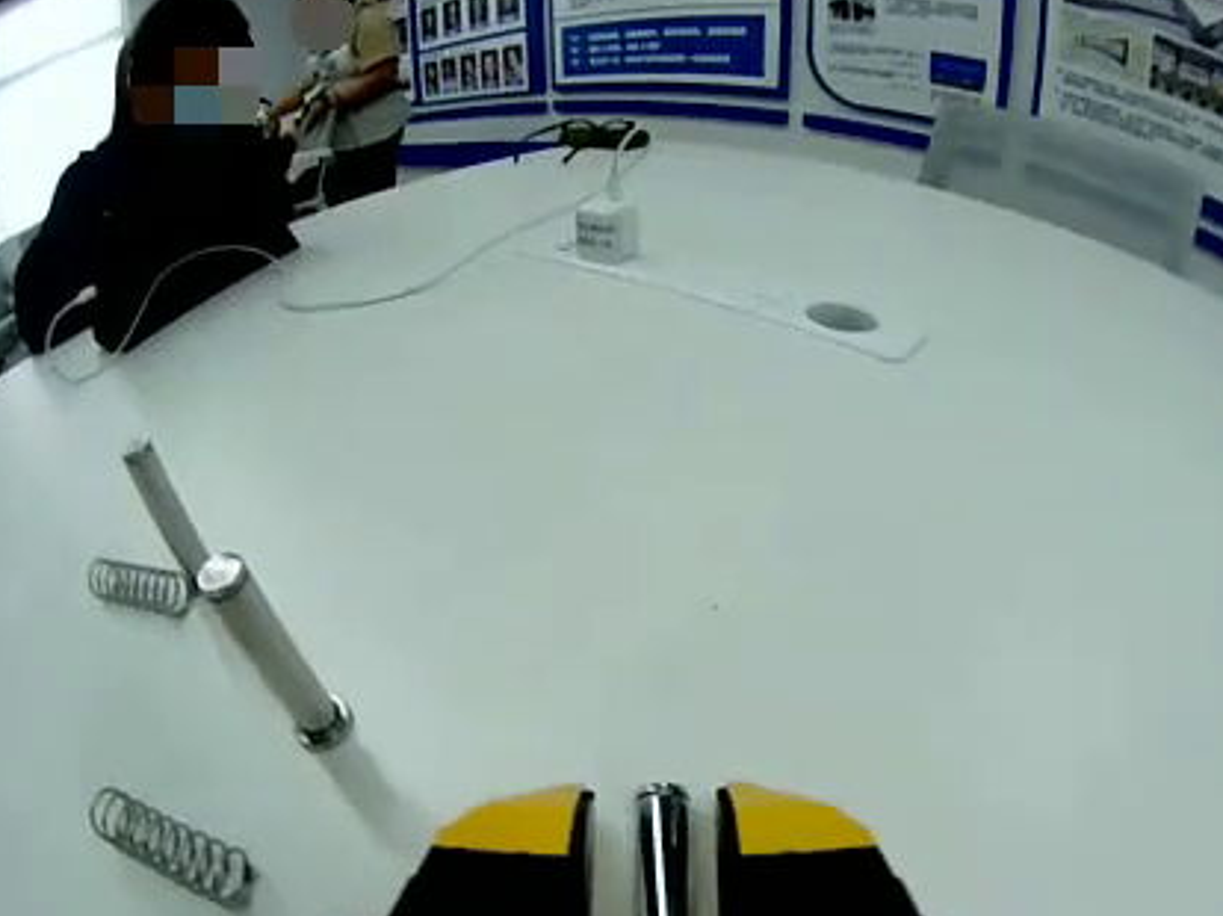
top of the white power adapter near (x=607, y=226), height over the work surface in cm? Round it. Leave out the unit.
4
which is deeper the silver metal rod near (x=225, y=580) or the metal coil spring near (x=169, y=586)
metal coil spring
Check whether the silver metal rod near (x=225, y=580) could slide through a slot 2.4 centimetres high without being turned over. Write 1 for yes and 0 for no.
0
